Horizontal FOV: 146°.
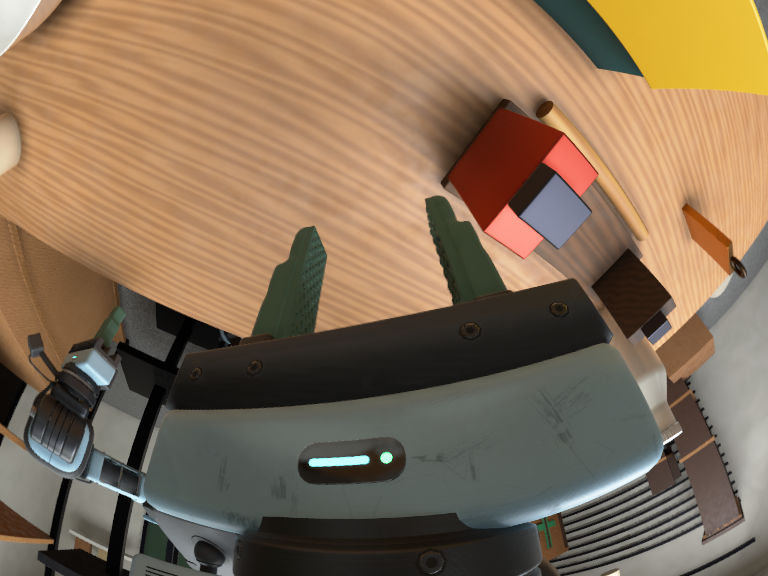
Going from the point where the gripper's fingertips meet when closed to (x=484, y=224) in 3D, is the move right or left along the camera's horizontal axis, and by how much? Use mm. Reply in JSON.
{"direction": "right", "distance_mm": 78}

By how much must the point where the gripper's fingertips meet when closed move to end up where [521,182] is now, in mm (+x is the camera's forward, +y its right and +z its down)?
(32, 99, -41)

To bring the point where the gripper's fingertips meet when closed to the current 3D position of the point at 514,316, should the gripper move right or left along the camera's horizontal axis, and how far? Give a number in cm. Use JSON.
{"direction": "right", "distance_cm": 3.3}

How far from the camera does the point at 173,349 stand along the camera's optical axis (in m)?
1.247

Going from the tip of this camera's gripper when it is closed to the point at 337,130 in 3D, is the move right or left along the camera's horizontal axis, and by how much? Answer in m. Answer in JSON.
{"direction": "left", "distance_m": 0.042}

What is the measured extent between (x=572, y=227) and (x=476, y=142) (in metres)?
0.134

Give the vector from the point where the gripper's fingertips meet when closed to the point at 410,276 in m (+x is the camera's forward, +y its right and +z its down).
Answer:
(0.252, 0.041, 0.015)

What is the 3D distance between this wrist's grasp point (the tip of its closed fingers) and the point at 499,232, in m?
0.106

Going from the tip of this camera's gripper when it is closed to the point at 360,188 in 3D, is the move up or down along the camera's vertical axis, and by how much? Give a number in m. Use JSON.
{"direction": "up", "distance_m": 0.079}

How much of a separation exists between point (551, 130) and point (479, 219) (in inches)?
3.42

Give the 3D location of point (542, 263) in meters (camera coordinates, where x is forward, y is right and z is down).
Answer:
(0.396, 0.231, -0.036)

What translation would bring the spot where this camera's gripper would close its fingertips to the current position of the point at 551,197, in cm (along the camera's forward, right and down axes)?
(1.6, 11.2, -2.7)

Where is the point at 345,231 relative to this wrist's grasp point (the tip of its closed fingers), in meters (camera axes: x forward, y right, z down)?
(0.202, -0.040, -0.037)

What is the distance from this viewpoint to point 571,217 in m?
0.175

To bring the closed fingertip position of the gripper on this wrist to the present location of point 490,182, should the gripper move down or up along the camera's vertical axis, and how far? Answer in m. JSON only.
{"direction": "up", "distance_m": 0.052}

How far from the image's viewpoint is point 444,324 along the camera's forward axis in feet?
0.207

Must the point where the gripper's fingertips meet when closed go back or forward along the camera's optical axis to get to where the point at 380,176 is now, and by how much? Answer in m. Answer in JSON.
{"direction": "forward", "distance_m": 0.160}

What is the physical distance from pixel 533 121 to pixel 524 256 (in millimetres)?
108

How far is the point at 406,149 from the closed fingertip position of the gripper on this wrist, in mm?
183

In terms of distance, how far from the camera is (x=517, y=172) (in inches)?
7.43
